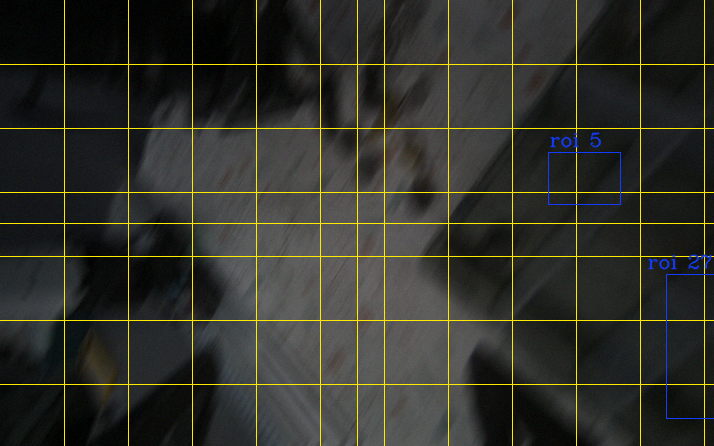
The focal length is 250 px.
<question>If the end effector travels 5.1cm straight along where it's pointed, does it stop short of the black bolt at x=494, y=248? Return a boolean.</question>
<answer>true</answer>
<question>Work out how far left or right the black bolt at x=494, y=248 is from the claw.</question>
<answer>right: 10.8cm</answer>
